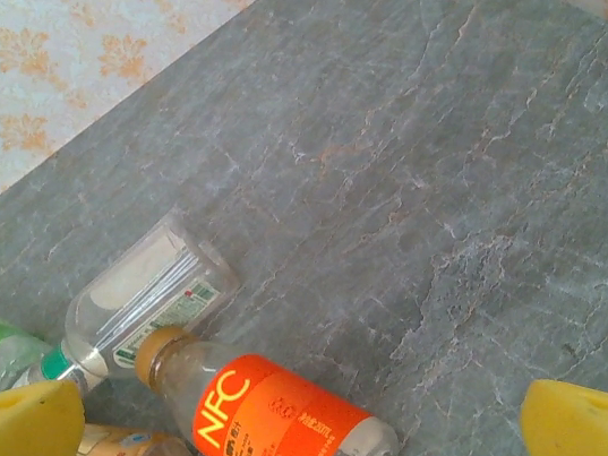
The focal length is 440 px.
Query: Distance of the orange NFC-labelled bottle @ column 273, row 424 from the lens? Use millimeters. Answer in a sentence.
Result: It's roughly 195 mm from the lens.
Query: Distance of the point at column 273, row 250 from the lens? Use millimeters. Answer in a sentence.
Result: It's roughly 319 mm from the lens.
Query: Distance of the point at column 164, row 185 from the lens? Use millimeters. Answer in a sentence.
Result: It's roughly 405 mm from the lens.
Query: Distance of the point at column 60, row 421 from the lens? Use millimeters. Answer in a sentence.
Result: It's roughly 85 mm from the lens.
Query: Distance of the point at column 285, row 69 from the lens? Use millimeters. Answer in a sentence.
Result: It's roughly 415 mm from the lens.
